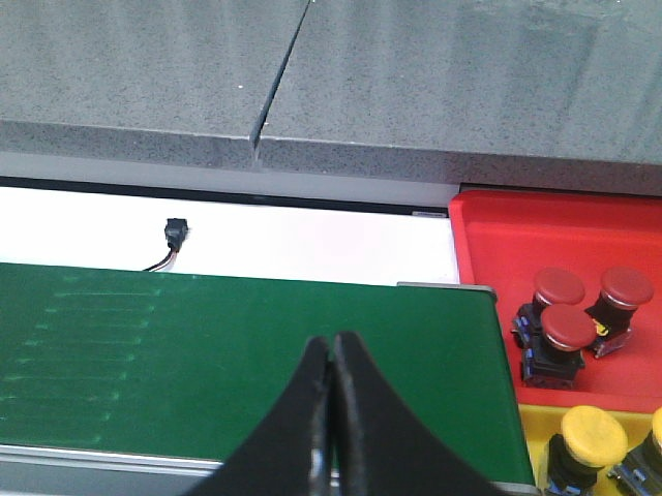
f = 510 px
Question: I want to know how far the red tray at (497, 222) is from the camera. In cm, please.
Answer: 56.1 cm

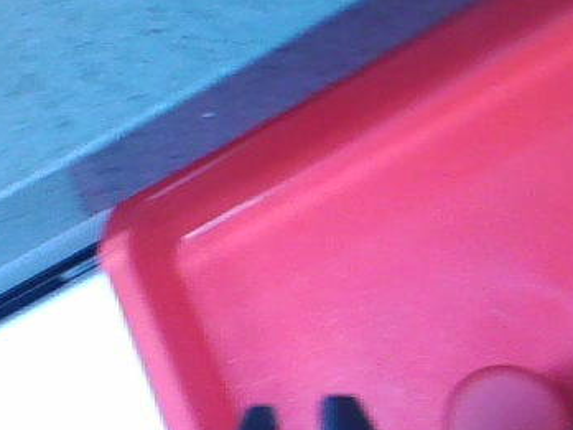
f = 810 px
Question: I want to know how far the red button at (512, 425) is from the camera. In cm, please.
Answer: 23.8 cm

